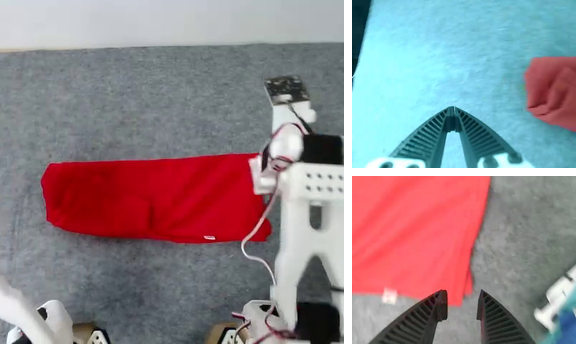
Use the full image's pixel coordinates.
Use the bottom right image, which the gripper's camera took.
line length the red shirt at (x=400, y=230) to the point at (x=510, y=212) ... 5.1 inches.
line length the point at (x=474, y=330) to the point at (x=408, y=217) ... 6.4 inches.
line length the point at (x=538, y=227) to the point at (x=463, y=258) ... 3.8 inches.
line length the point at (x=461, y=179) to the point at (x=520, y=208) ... 3.0 inches.
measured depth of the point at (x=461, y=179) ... 8.8 inches.
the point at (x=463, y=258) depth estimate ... 9.3 inches.
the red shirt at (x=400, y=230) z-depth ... 8.9 inches.
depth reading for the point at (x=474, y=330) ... 9.8 inches.
